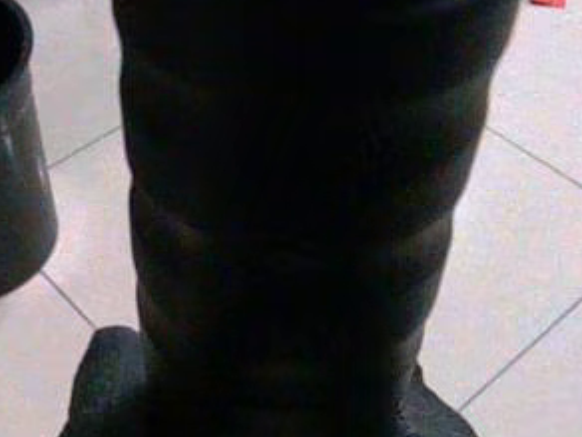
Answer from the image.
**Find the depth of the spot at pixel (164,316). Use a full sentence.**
By my estimate, the spot at pixel (164,316) is 6.4 cm from the camera.

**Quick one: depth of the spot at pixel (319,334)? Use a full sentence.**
In camera coordinates, the spot at pixel (319,334) has a depth of 6.1 cm.

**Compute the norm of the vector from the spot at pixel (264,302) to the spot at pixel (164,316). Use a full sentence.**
As the crow flies, the spot at pixel (264,302) to the spot at pixel (164,316) is 1.0 cm.

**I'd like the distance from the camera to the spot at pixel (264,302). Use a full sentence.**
The spot at pixel (264,302) sits 5.9 cm from the camera.

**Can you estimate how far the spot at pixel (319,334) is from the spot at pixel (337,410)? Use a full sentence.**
Measured in 3D, the distance from the spot at pixel (337,410) to the spot at pixel (319,334) is 0.9 cm.

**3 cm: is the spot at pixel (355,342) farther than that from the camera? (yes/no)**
Yes

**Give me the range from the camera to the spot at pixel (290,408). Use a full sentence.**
The range from the camera to the spot at pixel (290,408) is 6.5 cm.

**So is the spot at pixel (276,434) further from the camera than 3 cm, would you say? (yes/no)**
Yes

